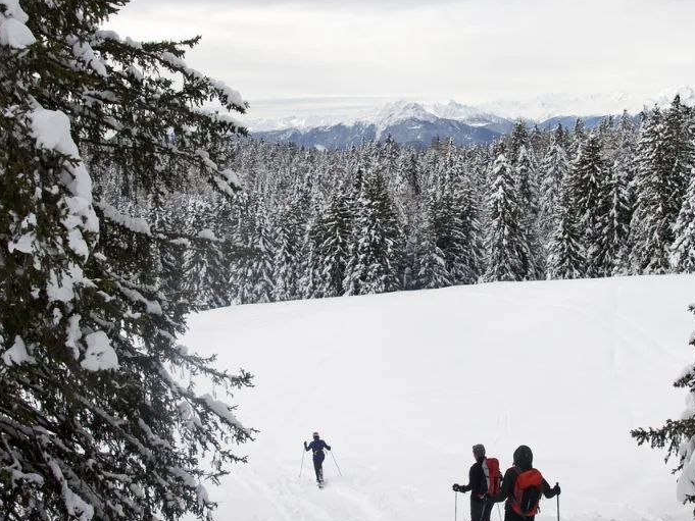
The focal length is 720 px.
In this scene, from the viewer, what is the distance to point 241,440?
9.79 metres

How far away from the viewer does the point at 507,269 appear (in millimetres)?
52992

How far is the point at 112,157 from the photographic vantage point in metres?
8.34

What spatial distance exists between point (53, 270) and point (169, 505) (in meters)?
5.02

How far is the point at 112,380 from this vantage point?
635cm

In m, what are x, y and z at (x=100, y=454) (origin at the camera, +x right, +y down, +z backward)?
(-2.58, 2.05, -7.96)

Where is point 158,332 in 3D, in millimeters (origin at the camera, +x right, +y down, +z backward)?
(-2336, 911, -9391)

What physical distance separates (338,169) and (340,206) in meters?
16.9

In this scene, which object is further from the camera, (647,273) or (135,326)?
(647,273)

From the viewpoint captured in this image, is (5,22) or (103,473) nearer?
(5,22)

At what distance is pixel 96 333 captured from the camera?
5440 mm

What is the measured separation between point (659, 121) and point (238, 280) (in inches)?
1524

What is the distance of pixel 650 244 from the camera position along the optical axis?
41.9 meters

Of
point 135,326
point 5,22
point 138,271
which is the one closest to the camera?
point 5,22

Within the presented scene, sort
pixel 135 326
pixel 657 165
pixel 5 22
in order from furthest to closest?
pixel 657 165
pixel 135 326
pixel 5 22

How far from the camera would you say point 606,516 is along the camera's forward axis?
474 inches

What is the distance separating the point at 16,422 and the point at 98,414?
1.07 metres

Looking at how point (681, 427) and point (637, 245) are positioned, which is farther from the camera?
point (637, 245)

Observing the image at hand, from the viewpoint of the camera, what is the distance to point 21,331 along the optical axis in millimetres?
5622

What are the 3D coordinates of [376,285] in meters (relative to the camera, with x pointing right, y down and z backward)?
(2.20, 1.90, -53.72)

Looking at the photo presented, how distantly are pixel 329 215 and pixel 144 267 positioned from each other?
4741cm

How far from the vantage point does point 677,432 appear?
26.3 ft

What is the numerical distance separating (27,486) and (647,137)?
147 feet
